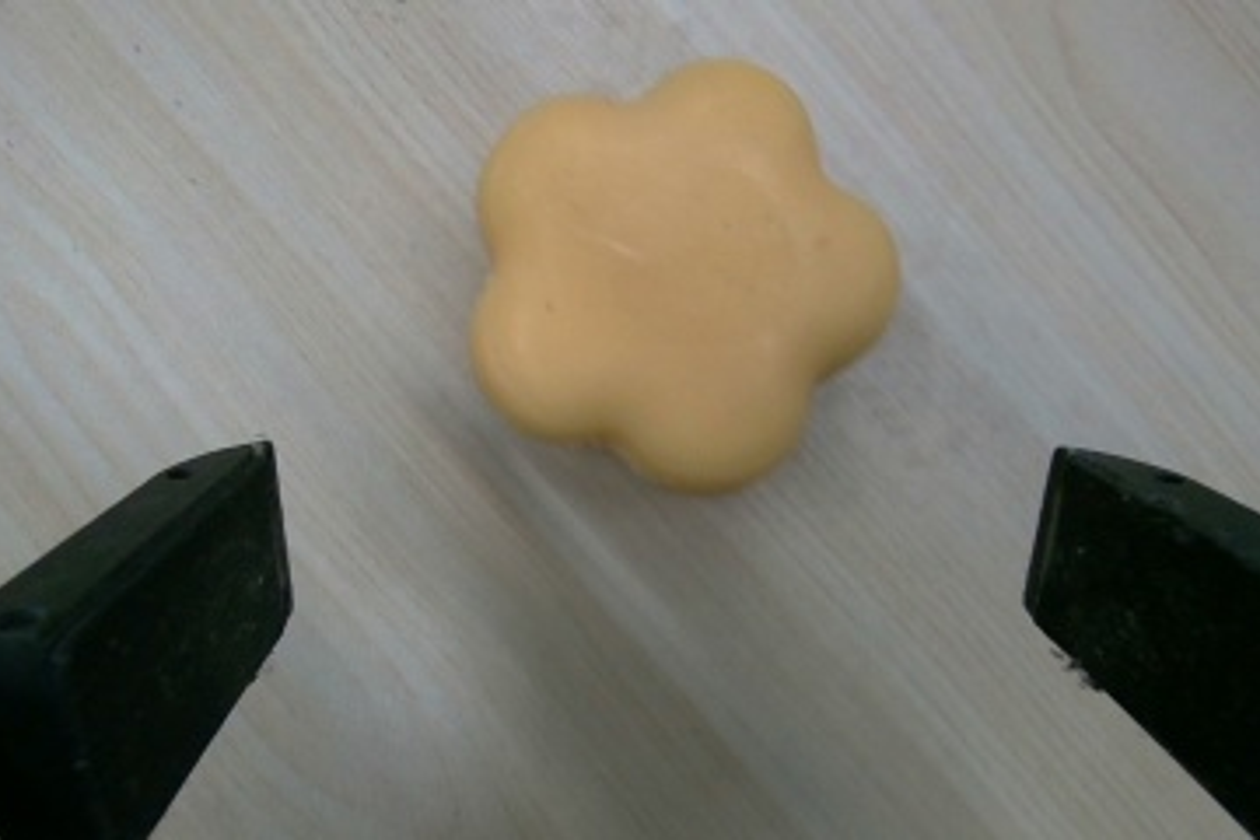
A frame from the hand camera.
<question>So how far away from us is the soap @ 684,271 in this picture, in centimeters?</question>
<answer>10.8 cm</answer>
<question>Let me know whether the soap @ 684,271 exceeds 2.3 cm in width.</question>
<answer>Yes</answer>
